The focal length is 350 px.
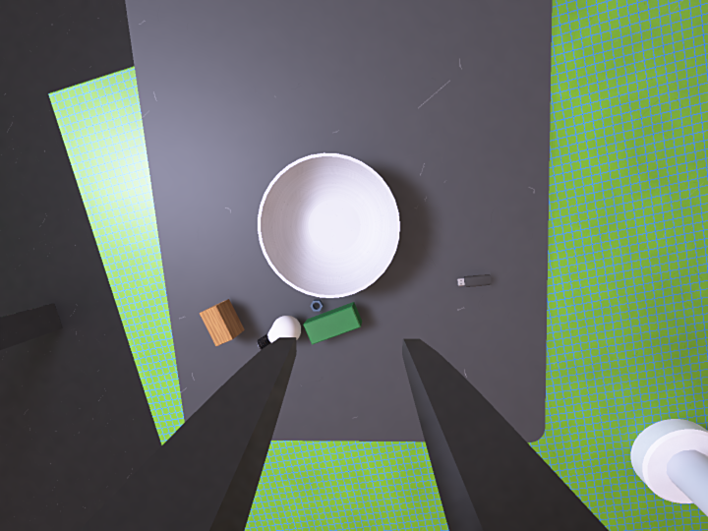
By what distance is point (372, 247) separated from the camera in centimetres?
38.9

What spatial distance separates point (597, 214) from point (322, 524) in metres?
0.507

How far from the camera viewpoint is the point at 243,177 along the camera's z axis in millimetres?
405

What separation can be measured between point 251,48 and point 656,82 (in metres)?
0.419

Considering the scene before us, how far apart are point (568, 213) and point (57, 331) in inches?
74.24

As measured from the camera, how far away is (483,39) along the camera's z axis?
0.359m

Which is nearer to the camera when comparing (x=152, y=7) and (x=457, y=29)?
(x=457, y=29)

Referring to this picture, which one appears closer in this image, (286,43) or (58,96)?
(286,43)

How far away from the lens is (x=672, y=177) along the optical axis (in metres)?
0.362

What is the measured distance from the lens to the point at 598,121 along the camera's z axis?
1.186ft

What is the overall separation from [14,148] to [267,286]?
1641 millimetres

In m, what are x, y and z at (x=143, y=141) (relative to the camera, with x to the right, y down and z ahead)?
(-0.248, -0.146, 0.413)

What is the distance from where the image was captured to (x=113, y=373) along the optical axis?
1490 millimetres

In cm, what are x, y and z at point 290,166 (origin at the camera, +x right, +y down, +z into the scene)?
(-6.3, -9.9, 35.1)

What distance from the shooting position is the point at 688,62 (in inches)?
13.60

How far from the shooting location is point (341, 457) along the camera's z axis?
448 mm

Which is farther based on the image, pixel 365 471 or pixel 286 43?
pixel 365 471
